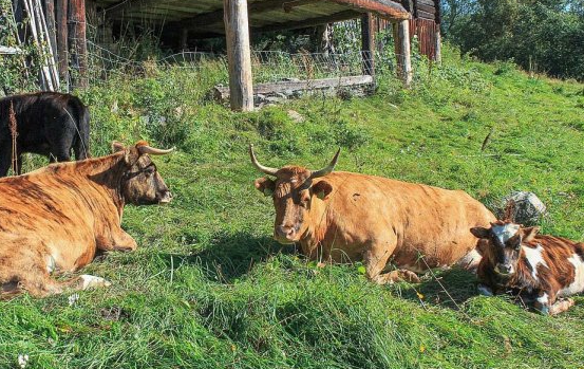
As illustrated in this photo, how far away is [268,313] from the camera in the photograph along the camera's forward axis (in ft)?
12.6

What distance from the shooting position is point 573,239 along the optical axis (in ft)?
22.1

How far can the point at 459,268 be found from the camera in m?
6.00

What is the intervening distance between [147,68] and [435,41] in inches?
628

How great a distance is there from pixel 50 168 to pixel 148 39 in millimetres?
9390

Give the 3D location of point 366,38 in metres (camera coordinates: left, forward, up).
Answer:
(-1.93, 16.76, 3.76)

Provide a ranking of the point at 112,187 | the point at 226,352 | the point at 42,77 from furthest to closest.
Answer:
the point at 42,77 > the point at 112,187 > the point at 226,352

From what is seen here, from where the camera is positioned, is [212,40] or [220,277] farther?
[212,40]

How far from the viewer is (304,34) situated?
63.9ft

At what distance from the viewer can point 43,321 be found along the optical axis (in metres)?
3.59

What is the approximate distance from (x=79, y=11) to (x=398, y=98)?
25.5 ft

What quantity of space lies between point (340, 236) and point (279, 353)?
199 centimetres

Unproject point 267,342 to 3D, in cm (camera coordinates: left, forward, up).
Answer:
(14, 363, -87)

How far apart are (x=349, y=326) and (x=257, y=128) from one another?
688 cm

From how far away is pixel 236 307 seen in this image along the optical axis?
3887 millimetres

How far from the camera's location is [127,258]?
520 centimetres

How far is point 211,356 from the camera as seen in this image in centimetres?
349

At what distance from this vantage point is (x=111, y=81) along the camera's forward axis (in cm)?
974

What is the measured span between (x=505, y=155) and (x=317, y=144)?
3112mm

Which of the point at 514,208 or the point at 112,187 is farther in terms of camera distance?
the point at 514,208

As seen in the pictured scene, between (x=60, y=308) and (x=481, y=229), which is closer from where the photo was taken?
(x=60, y=308)

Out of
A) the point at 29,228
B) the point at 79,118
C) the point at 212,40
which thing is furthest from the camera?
the point at 212,40

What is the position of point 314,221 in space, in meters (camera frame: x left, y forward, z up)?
(-0.18, 5.37, -0.30)
